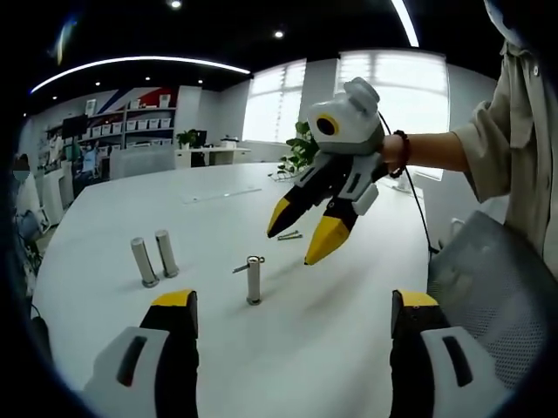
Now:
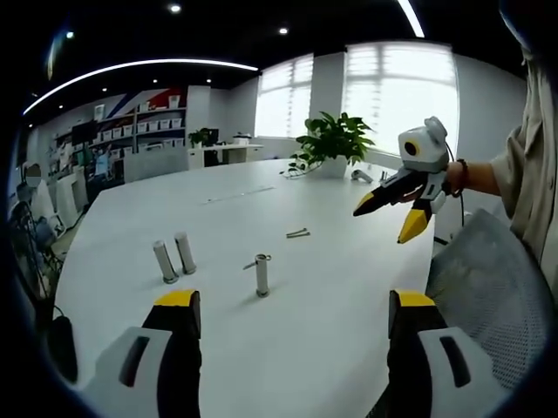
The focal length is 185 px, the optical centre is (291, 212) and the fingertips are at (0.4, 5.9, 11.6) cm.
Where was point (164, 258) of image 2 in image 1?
[143, 259]
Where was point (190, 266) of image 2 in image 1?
[172, 268]
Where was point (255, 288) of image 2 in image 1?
[246, 295]
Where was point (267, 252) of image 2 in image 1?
[259, 255]
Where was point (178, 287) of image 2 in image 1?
[170, 288]
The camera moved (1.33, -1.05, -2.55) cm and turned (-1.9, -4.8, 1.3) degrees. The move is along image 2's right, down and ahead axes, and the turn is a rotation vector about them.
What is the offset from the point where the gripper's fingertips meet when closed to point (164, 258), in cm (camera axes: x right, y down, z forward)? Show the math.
Same point in image 1: (143, 259)
Lens distortion: too large to triangulate
Depth ≈ 20.8 cm
Right of the camera ≈ -17.9 cm
Down from the camera ≈ 6.5 cm
From the fingertips = (right, down, depth) - fingertips = (-17.9, 6.5, 20.8) - (0.4, 5.9, 11.6) = (-18.3, 0.6, 9.2) cm
Is that point where the fingertips would close? no
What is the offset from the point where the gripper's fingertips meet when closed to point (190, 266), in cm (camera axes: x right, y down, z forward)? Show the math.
Same point in image 1: (172, 268)
Lens distortion: too large to triangulate
Depth ≈ 24.7 cm
Right of the camera ≈ -15.7 cm
Down from the camera ≈ 8.3 cm
From the fingertips = (right, down, depth) - fingertips = (-15.7, 8.3, 24.7) - (0.4, 5.9, 11.6) = (-16.1, 2.4, 13.1) cm
Is that point where the fingertips would close? no
